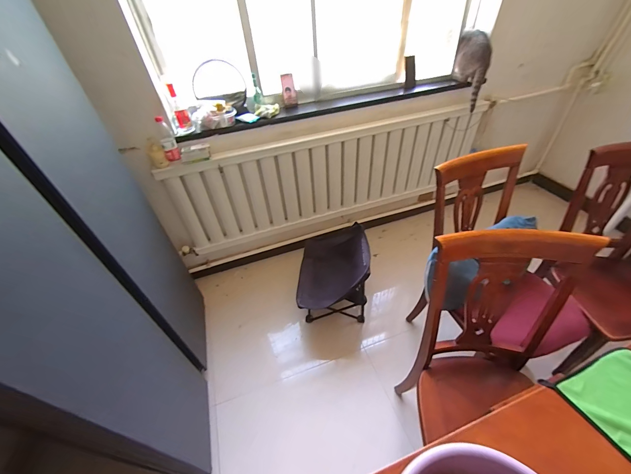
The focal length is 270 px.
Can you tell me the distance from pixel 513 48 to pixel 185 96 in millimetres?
1762

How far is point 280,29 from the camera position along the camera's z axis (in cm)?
126.5

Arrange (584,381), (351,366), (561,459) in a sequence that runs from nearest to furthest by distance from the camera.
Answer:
(561,459)
(584,381)
(351,366)

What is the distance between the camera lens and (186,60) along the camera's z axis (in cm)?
128.0

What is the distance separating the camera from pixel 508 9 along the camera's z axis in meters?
1.369

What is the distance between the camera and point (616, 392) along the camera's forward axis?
1.881ft

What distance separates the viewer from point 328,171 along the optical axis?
1.607 m

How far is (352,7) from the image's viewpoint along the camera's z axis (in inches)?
51.69

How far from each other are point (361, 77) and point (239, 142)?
763 mm

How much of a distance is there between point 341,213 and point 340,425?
3.901ft

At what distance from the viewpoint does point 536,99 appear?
1744 mm

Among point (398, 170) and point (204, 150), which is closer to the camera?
point (204, 150)

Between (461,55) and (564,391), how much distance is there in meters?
1.623

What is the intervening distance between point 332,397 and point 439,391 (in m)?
0.624

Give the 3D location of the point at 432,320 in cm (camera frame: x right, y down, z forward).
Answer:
(36.7, 26.1, 85.8)

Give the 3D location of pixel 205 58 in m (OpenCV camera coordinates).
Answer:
(-0.532, -0.863, 1.322)

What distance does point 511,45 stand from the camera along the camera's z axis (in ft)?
4.915

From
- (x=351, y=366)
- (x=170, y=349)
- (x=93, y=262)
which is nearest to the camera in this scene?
(x=93, y=262)

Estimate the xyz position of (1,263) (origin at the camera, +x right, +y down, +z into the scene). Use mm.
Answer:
(-562, 47, 491)

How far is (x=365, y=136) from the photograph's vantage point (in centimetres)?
152.7

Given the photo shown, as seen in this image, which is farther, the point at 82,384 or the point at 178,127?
the point at 178,127

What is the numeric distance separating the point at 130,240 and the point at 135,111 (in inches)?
20.48

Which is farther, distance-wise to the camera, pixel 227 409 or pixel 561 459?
pixel 227 409
